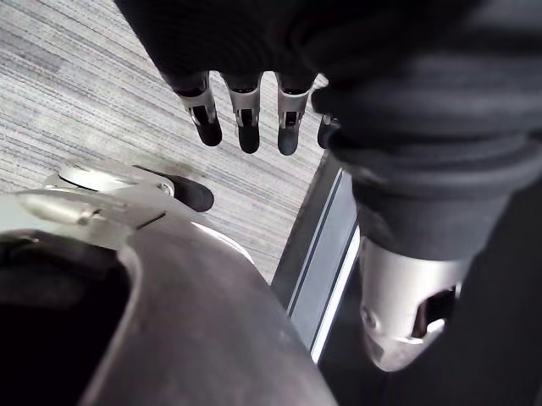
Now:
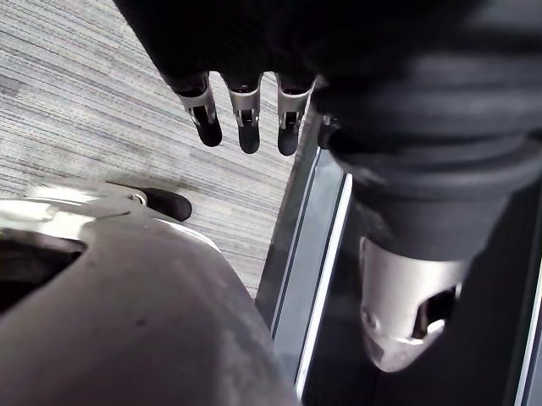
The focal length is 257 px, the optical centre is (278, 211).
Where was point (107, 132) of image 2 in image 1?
[140, 116]
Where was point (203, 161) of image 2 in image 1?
[230, 154]
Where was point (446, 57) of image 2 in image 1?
on the gripper
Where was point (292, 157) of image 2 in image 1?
[317, 159]
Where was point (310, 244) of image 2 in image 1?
[328, 249]
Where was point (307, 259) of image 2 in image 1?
[324, 263]
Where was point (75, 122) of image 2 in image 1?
[111, 103]
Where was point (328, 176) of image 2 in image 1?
hidden
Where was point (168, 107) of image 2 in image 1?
hidden
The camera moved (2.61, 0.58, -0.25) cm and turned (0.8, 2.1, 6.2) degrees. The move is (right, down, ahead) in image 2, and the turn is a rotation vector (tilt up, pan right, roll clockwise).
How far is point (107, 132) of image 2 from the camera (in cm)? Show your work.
In image 1: (140, 116)
Lens distortion: small
Corrected for the turn = (140, 116) rotated by (-0.8, -2.1, -6.2) degrees = (119, 134)
Disparity in x = 119 − 107 = 12 px
Pixels from centre = 119 − 278 = -159 px
Depth = (focal length × move right − pixels from centre × move ahead) / disparity = (257 × 2.61 − (-159) × (-0.25)) / 12 = (670.77 − 39.75) / 12 = 631.02 / 12 = 52.6 cm
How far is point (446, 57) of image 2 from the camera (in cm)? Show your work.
In image 1: it moves with the camera, so can't triangulate
Depth by eye ≈ 4.5 cm
